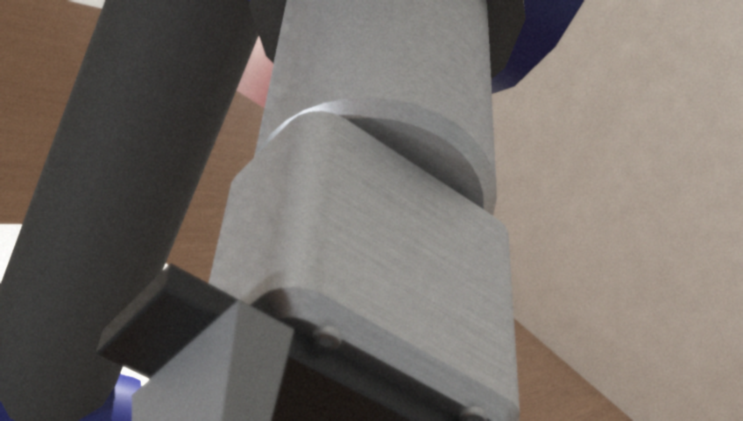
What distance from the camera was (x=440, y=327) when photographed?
19.0 centimetres

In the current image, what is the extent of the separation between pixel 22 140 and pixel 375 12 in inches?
139.03

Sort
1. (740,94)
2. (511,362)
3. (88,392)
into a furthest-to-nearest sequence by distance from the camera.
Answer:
(740,94)
(88,392)
(511,362)

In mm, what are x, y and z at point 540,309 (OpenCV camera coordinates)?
(666, 389, 4024)

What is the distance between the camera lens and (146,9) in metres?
0.48

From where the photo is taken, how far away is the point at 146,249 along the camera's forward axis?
0.52 m

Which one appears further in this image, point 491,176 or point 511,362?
point 491,176

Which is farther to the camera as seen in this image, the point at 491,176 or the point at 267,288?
the point at 491,176

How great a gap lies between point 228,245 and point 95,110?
0.32m

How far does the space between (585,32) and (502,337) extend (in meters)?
4.05

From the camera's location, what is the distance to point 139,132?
49.8 centimetres

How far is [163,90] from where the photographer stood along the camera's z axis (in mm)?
493

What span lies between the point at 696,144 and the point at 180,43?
3368 mm

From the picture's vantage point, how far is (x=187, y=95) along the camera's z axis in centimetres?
49.9

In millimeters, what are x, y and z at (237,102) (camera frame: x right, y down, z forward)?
(-732, -593, 5579)

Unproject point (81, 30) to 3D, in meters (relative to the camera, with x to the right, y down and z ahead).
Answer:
(-1.578, -0.981, 5.550)

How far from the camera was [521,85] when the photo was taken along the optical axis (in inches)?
170.00

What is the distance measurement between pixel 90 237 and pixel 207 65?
0.343 ft

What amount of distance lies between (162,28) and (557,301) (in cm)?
360.3

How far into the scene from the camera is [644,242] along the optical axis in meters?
3.71

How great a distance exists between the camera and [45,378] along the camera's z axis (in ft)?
1.74

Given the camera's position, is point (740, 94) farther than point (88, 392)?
Yes

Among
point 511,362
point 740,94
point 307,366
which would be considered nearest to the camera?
point 307,366
